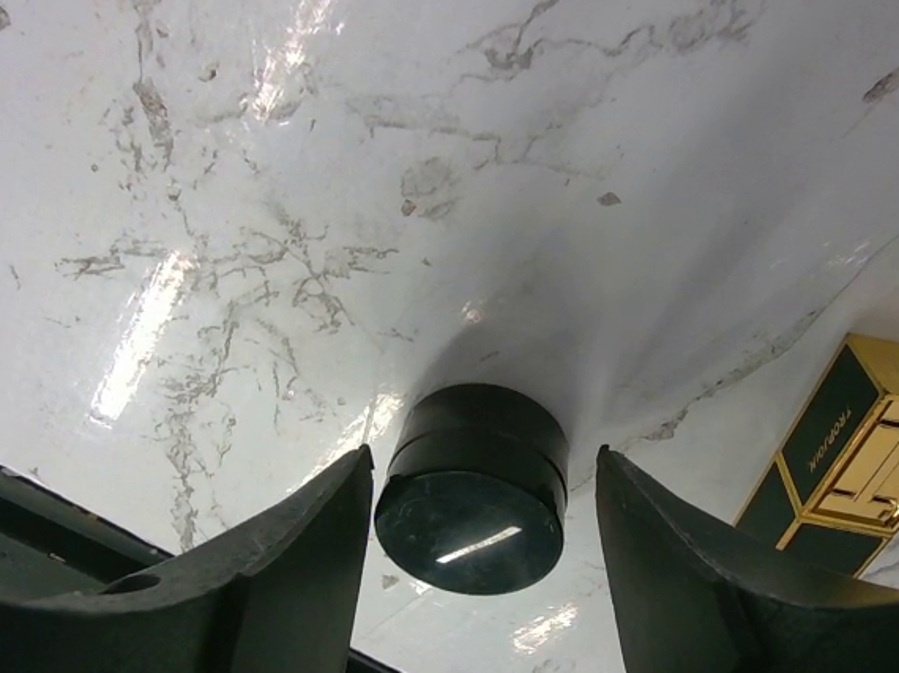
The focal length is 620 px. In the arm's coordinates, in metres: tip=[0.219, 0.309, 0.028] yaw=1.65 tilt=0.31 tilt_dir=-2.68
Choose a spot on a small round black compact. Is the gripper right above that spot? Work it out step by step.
Small round black compact: at (470, 522)
Where the gripper would land: (482, 465)
Offset right in the image: about -0.001 m
Offset up in the image: about -0.005 m
Image right, in the arm's axes = (cos(yaw), sin(yaw)) = (cos(1.65), sin(1.65)) = (-0.079, 0.997)
Image up, in the arm's axes = (-sin(yaw), cos(yaw)) = (-0.997, -0.079)
Move = offset right * image right + offset up * image up = -0.001 * (-0.079, 0.997) + (-0.005) * (-0.997, -0.079) = (0.005, -0.001) m
Goal = tip + move = (0.219, 0.309) + (0.005, -0.001) = (0.224, 0.308) m
Distance to move = sqrt(0.005^2 + (-0.001)^2) = 0.005 m
Lined up (within 0.02 m)? 0.005 < 0.02, so yes
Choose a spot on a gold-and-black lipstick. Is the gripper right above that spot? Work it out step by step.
Gold-and-black lipstick: at (863, 457)
Where the gripper would land: (482, 465)
Offset right in the image: about 0.082 m
Offset up in the image: about 0.014 m
Image right, in the arm's axes = (cos(yaw), sin(yaw)) = (cos(1.65), sin(1.65)) = (-0.079, 0.997)
Image up, in the arm's axes = (-sin(yaw), cos(yaw)) = (-0.997, -0.079)
Move = offset right * image right + offset up * image up = 0.082 * (-0.079, 0.997) + 0.014 * (-0.997, -0.079) = (-0.020, 0.081) m
Goal = tip + move = (0.219, 0.309) + (-0.020, 0.081) = (0.199, 0.390) m
Distance to move = sqrt((-0.020)^2 + 0.081^2) = 0.083 m
Lined up (within 0.02 m)? 0.083 >= 0.02, so no
